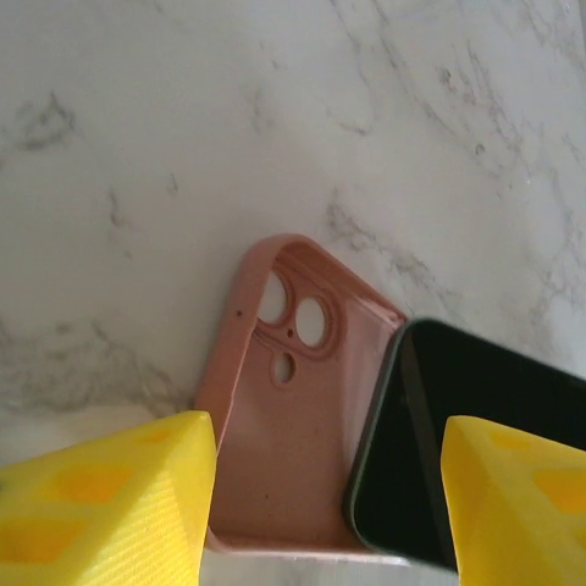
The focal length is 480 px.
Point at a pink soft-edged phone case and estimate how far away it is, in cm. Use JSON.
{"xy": [287, 436], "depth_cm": 12.4}
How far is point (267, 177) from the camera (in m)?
0.132
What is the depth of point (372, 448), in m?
0.138
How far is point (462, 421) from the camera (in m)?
0.085
